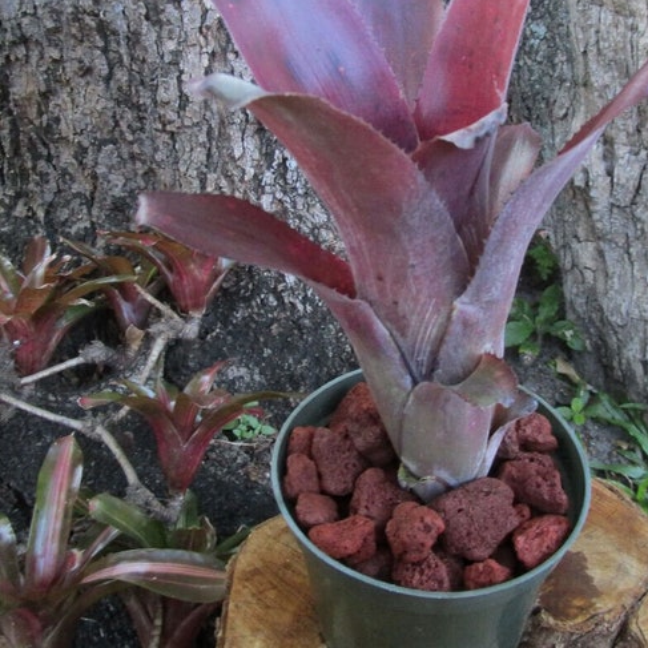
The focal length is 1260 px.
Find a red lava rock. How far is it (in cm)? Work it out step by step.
Pixel: (477, 518)
Endpoints: (449, 551), (504, 483)
Apparent span = √((504 − 449)² + (551 − 483)²) = 87 px
Real span ≈ 4.4 cm
Depth = focal length × real span / apparent span = 1260 × 4.4 / 87 = 63.7 cm
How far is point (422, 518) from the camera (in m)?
0.62
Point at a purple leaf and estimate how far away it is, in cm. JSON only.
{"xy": [519, 233], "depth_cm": 56.7}
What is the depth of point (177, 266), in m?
0.91
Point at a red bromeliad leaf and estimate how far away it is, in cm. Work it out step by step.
Pixel: (361, 212)
Endpoints: (206, 81), (465, 284)
Apparent span = √((465 − 206)² + (284 − 81)²) = 329 px
Real span ≈ 14.6 cm
Depth = focal length × real span / apparent span = 1260 × 14.6 / 329 = 55.9 cm
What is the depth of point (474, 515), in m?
0.63
